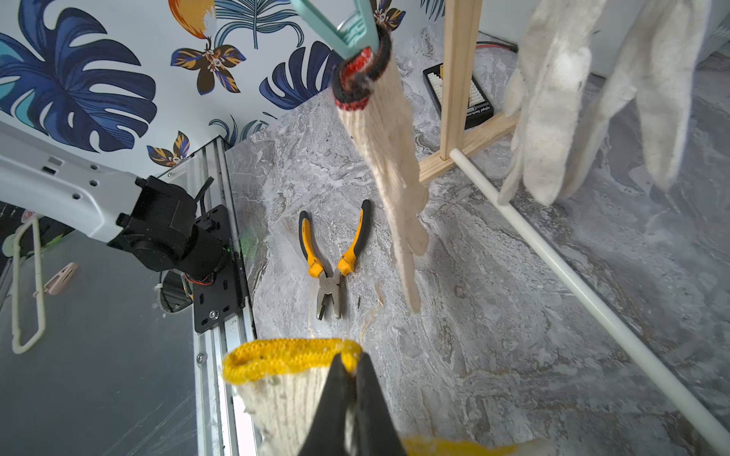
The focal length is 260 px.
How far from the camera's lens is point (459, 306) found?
10.98 inches

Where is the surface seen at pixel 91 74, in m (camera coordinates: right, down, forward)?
(-0.443, -0.234, 0.430)

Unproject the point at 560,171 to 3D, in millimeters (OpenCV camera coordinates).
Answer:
(160, -37, 196)

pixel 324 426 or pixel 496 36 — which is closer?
pixel 324 426

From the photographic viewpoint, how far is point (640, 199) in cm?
27.7

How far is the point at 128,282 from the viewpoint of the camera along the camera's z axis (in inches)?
17.55

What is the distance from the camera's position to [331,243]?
0.368 m

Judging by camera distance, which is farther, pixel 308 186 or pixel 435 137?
pixel 308 186

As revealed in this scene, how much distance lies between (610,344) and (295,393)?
0.291 meters

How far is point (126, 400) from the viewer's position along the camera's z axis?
0.343 metres

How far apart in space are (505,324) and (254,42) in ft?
1.969

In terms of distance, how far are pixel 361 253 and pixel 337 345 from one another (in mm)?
252

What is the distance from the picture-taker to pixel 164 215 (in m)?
0.304

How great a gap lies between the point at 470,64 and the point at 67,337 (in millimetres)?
699

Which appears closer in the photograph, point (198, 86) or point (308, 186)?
point (308, 186)

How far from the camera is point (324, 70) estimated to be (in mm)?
587

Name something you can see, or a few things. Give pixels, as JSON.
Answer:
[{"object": "red-black cuff", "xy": [352, 96]}]

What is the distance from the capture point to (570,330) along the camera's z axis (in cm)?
24.3
